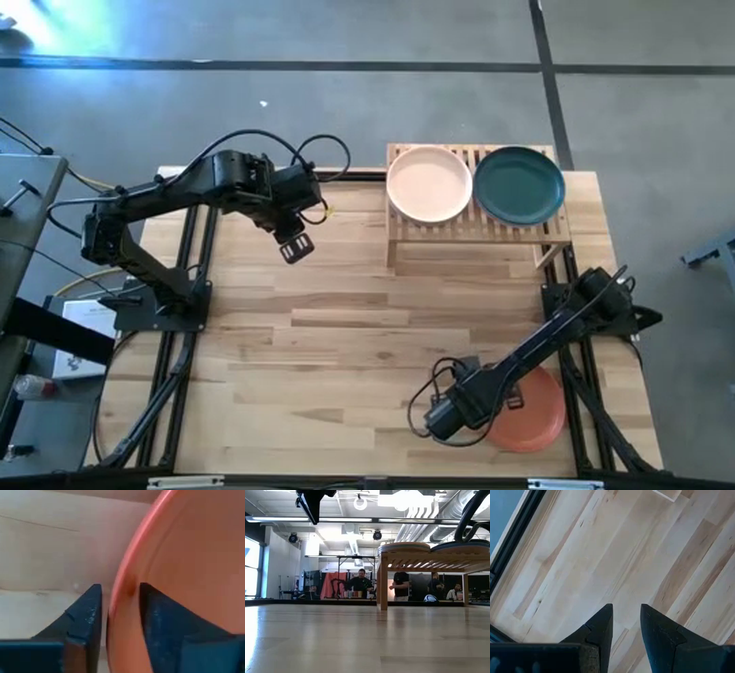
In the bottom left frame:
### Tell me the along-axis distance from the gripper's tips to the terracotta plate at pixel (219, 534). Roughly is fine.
About 21 millimetres, forward only.

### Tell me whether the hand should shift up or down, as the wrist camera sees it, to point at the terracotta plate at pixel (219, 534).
Shift up, then it points at the terracotta plate at pixel (219, 534).

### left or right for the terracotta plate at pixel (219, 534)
Right for the terracotta plate at pixel (219, 534).

